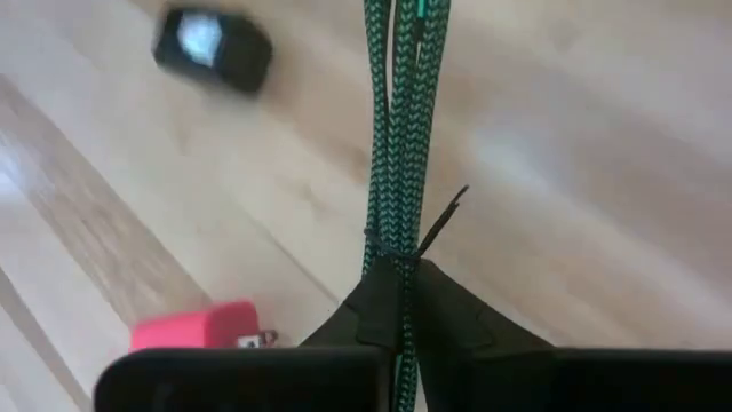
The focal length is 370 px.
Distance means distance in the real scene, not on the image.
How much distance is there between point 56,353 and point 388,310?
8.63 inches

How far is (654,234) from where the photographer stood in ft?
0.39

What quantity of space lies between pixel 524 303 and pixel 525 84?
80 mm

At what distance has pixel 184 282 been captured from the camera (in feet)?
0.58

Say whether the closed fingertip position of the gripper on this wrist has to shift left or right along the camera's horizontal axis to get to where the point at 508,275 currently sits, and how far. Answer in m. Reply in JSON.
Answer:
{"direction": "right", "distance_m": 0.040}

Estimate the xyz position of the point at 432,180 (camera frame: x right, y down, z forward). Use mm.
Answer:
(25, -11, 144)

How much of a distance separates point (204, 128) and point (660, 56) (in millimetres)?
189

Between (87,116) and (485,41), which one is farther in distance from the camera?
(87,116)

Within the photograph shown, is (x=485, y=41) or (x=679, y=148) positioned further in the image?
(x=485, y=41)

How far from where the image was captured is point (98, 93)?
0.685 feet

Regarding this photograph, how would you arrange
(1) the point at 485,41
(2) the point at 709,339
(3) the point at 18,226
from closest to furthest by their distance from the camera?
1. (2) the point at 709,339
2. (1) the point at 485,41
3. (3) the point at 18,226

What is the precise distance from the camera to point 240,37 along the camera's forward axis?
0.523ft

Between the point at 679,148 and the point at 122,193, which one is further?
the point at 122,193

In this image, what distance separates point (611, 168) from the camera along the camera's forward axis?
0.411ft

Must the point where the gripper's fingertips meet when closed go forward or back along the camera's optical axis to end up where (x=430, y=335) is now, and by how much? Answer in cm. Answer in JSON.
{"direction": "back", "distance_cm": 3.1}

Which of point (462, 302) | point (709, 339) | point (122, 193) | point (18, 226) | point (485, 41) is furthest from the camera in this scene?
point (18, 226)

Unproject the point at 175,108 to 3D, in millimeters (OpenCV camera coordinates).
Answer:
(-98, -51, 190)

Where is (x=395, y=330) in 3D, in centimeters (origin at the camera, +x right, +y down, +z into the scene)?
(0.5, 2.2, 6.6)

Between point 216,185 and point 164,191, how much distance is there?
0.03 m

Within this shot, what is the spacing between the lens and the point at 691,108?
12.0 centimetres

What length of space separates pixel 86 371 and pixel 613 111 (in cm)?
26.5

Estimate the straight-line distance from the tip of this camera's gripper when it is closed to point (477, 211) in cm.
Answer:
4.5

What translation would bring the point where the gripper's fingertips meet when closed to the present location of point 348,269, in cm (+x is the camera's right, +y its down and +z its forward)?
(-1.8, 0.6, 4.2)

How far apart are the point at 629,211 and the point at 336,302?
110mm

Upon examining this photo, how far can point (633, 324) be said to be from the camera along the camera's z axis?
0.389 ft

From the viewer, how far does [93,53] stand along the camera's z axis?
21.4cm

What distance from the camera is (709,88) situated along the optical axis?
0.12 meters
